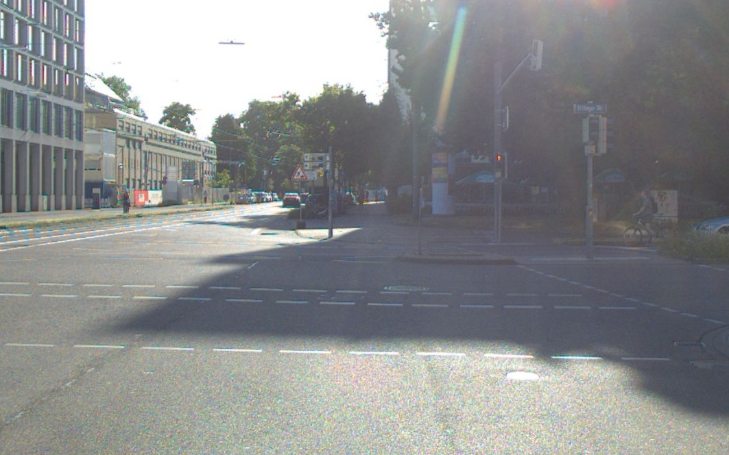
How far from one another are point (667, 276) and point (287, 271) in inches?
290

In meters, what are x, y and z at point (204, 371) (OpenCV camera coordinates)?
(-1.42, 1.22, 10.01)

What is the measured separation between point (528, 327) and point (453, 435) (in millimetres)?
6545

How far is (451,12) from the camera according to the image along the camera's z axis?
56.2 meters

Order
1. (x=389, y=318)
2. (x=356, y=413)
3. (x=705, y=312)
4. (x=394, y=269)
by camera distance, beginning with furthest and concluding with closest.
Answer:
(x=394, y=269) → (x=705, y=312) → (x=389, y=318) → (x=356, y=413)

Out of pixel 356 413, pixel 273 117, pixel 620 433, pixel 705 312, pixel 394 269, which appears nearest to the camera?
pixel 620 433

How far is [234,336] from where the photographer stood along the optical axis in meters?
12.5

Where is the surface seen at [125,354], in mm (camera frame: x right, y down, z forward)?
(-2343, 1186, 11026)

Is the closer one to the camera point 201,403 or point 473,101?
point 201,403

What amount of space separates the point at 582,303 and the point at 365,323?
4.29 meters

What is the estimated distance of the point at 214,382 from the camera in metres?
9.46

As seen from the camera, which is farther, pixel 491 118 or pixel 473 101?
pixel 473 101

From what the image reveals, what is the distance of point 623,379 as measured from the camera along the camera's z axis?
991 centimetres

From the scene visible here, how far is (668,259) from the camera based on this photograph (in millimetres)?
24544

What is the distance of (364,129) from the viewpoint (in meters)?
75.7

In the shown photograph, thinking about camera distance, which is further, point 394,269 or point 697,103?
point 697,103

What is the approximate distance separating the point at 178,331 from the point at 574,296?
738cm

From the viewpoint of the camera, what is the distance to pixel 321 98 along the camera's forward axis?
7931 cm

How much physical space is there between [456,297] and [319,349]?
632cm

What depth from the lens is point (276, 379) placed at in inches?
379

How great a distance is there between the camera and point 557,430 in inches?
305

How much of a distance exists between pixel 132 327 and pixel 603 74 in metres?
32.3

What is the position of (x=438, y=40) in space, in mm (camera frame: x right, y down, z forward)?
(3233, -7797, 48069)
